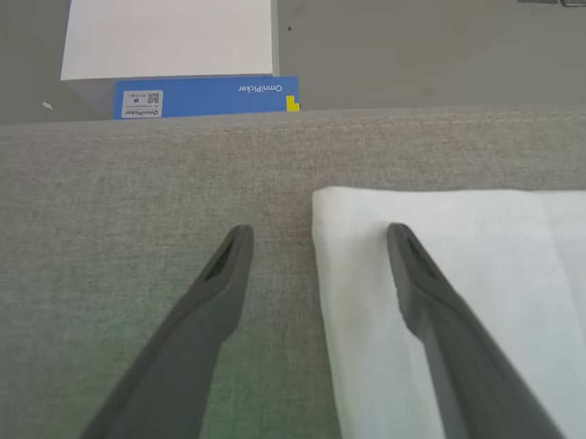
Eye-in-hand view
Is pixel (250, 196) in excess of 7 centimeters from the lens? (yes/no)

Yes.

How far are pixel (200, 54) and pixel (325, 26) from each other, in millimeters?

I get 268 millimeters.

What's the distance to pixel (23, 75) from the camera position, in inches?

The depth is 20.2 inches.

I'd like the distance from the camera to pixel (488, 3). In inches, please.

The depth is 20.6 inches.

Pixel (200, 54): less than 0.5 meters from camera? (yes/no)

Yes.

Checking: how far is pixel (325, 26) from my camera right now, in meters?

It's roughly 0.527 meters from the lens.

